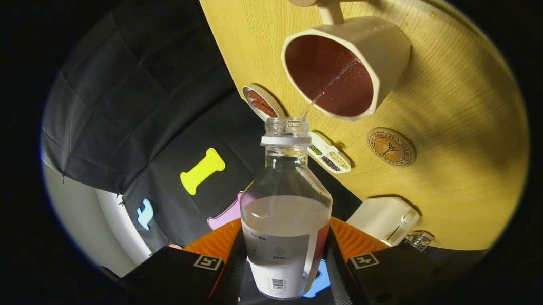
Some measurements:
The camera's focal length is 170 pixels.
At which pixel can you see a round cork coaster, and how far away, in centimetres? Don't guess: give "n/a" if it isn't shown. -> (391, 147), 25.4 centimeters
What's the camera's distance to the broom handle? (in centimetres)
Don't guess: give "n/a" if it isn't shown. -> n/a
